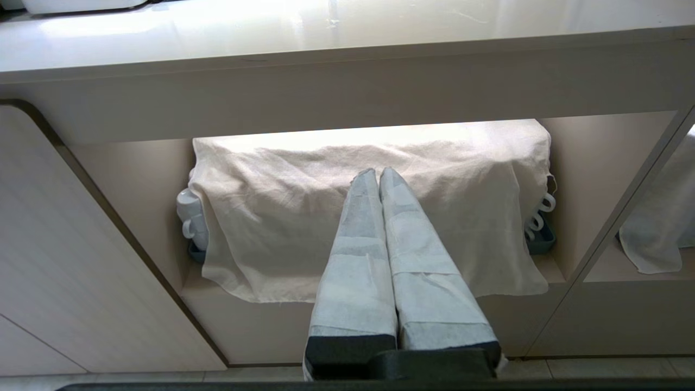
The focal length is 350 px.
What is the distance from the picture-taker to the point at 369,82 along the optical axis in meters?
0.410

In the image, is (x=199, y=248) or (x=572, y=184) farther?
(x=199, y=248)

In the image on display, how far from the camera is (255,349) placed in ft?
3.068

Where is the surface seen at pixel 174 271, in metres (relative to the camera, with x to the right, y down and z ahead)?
(-0.359, 0.148, 0.733)

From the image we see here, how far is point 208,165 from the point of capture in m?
0.760

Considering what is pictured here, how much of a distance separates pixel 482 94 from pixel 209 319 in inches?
29.18

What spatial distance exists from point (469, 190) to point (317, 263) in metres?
0.345

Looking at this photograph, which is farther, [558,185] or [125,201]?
[558,185]

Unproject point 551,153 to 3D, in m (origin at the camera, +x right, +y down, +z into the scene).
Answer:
(0.425, -0.097, 0.736)

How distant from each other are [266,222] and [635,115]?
645mm

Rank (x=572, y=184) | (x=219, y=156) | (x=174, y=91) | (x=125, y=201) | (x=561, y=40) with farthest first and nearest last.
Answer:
(x=219, y=156)
(x=572, y=184)
(x=125, y=201)
(x=174, y=91)
(x=561, y=40)

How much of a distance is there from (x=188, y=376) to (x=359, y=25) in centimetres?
103.5

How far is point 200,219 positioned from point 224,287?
0.506 ft

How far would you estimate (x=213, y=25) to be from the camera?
474 millimetres

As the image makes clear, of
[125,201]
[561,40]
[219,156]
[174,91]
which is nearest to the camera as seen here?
[561,40]

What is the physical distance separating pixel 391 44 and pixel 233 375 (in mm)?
990

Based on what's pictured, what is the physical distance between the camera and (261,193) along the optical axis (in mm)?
717

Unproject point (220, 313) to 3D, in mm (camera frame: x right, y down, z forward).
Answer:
(-287, 256, 800)

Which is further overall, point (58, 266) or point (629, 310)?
point (629, 310)

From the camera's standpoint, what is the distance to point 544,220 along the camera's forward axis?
73.8cm

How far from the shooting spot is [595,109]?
44.0 centimetres

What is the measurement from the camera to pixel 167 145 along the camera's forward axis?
0.716m

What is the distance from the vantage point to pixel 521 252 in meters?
0.703
